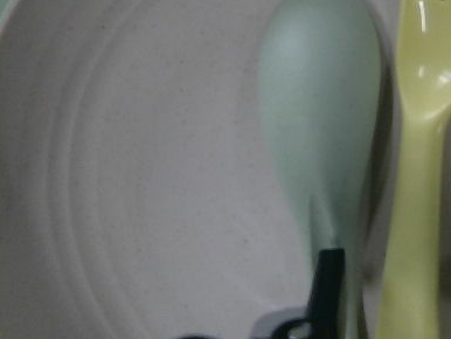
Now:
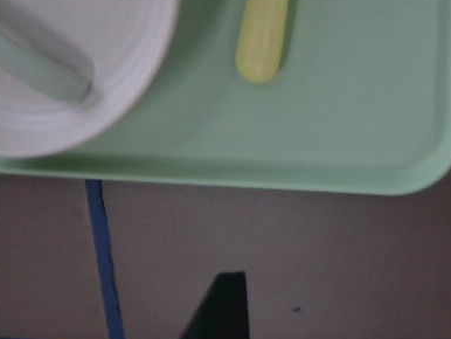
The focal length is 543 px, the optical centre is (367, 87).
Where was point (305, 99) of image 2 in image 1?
out of view
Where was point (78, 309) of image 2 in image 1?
out of view
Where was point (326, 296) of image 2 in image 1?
out of view
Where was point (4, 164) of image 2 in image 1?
out of view
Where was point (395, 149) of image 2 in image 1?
out of view
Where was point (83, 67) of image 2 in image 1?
out of view
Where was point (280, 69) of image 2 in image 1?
out of view
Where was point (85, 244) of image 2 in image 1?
out of view
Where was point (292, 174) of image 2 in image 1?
out of view
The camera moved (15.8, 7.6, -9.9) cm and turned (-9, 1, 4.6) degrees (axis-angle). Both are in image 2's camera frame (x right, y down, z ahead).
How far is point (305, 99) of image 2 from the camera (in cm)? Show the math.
In image 1: out of view, so can't triangulate
Estimated depth ~ 26.6 cm
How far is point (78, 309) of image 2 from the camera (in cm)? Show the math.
In image 1: out of view, so can't triangulate
Estimated depth ~ 31.5 cm
